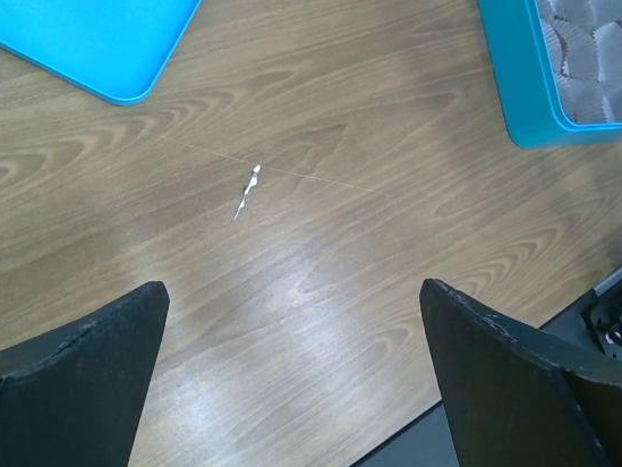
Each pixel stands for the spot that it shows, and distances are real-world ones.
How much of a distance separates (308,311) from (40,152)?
8.79 inches

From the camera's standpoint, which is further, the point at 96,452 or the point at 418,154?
the point at 418,154

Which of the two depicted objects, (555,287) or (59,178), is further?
(555,287)

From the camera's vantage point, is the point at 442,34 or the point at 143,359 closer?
the point at 143,359

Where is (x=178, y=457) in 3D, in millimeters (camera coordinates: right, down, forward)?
(-91, 154, 299)

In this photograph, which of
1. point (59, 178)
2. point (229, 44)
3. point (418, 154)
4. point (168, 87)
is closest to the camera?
point (59, 178)

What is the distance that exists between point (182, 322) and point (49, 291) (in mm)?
89

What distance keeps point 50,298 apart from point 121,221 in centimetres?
6.8

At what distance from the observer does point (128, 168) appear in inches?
12.33

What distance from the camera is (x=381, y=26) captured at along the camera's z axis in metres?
0.42

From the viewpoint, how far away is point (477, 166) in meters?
0.44

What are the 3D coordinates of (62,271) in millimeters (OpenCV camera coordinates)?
(-165, 25, 287)

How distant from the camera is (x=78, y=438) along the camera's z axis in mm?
88

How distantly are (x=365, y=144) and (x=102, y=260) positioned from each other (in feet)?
0.77

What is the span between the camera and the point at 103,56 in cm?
31.7

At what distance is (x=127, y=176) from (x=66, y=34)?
4.33 inches

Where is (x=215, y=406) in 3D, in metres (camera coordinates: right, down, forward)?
(-0.068, 0.124, 0.313)

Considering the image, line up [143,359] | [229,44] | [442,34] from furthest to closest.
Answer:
1. [442,34]
2. [229,44]
3. [143,359]

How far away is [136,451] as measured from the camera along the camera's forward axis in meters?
0.29

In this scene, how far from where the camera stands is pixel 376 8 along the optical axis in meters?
0.42

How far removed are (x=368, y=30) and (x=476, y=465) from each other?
1.302 feet

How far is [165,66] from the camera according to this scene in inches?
12.98

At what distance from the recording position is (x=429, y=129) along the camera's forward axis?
1.401 feet
